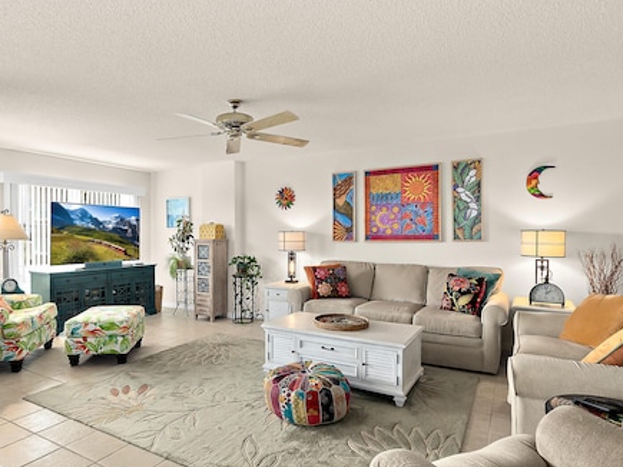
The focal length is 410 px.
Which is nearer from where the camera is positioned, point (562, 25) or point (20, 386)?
point (562, 25)

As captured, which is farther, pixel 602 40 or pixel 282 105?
pixel 282 105

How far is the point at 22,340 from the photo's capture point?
3.46 m

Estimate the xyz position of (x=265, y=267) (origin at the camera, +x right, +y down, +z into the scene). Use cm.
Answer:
(-70, 50, 605)

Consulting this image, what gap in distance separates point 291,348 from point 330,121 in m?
2.19

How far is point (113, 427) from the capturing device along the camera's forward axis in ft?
8.27

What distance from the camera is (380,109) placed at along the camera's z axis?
12.4ft

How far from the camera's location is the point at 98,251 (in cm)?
582

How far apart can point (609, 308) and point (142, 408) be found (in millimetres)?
3281

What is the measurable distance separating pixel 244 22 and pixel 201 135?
2.38 meters

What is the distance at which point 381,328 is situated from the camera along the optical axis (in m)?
3.45

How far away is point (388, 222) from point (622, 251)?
90.1 inches

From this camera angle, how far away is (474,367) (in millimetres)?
3800

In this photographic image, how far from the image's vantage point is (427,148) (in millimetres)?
5086

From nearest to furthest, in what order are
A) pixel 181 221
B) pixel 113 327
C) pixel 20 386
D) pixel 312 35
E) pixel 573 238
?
pixel 312 35
pixel 20 386
pixel 113 327
pixel 573 238
pixel 181 221

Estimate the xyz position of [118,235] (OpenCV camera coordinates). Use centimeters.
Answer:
(-303, 4, 618)

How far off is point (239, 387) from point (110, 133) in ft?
9.93

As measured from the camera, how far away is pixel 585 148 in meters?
4.38

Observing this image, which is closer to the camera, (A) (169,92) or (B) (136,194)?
(A) (169,92)

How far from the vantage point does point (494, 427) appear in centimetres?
271

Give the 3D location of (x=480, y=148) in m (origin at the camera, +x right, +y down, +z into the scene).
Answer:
(1.86, -0.94, 4.82)

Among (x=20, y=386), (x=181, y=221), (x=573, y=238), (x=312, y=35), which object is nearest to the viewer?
(x=312, y=35)

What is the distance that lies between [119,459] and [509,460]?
6.39 feet
